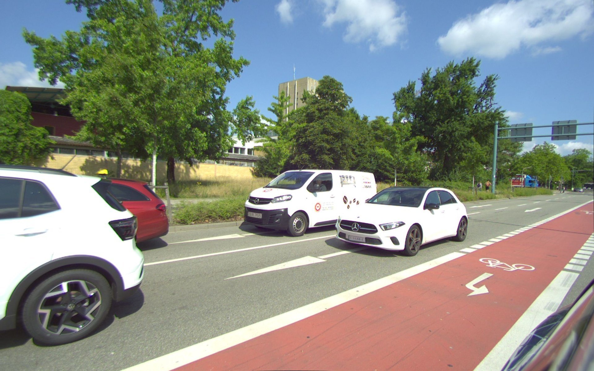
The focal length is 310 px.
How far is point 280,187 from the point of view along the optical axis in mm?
8972

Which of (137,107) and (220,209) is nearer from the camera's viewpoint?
(137,107)

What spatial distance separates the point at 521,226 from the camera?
1133 cm

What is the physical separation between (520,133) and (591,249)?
29496 millimetres

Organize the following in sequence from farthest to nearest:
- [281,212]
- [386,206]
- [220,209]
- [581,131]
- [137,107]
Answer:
[581,131]
[220,209]
[137,107]
[281,212]
[386,206]

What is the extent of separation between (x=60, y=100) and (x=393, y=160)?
58.2 ft

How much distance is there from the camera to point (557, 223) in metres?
12.3

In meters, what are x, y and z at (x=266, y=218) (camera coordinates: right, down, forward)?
(-0.72, 0.95, 8.20)

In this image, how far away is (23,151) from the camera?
2102 centimetres

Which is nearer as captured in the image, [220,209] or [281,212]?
[281,212]

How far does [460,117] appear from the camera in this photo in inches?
1621

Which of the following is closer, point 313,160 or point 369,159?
point 313,160

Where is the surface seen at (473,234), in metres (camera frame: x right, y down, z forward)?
(5.41, 1.53, 9.22)

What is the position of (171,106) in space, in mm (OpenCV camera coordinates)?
(-3754, -2240, 9524)

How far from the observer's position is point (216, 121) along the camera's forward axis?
20.5 m

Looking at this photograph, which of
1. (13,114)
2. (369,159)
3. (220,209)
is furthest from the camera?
(369,159)

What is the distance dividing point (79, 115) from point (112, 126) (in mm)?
1604

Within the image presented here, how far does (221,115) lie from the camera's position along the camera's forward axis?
863 inches

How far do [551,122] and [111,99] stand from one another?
120ft

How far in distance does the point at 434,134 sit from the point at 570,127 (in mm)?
17912

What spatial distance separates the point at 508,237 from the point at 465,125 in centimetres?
3738

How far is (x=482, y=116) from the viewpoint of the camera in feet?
135

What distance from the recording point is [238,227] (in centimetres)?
956
